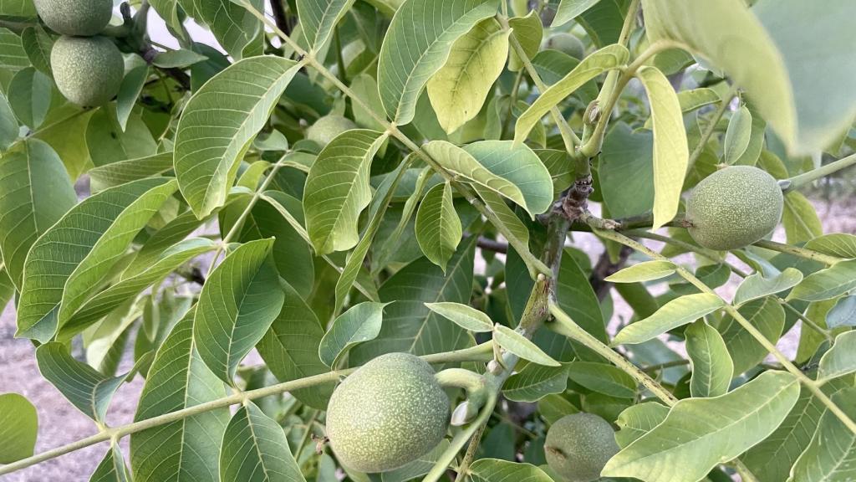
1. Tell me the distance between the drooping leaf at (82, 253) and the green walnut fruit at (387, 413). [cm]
15.4 centimetres
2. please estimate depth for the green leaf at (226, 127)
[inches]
14.1 inches
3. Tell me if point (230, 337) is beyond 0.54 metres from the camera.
no
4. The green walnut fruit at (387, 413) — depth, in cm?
32.4 centimetres
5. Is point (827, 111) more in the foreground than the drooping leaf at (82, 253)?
yes
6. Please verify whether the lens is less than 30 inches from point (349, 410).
yes
